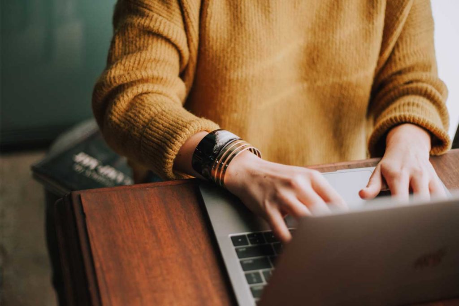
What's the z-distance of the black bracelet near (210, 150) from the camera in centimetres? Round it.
82 centimeters
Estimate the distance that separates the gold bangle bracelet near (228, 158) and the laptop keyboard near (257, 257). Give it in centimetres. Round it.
15 centimeters
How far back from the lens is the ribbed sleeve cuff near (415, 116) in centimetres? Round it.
92 centimeters
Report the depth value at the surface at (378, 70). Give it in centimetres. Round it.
110 centimeters
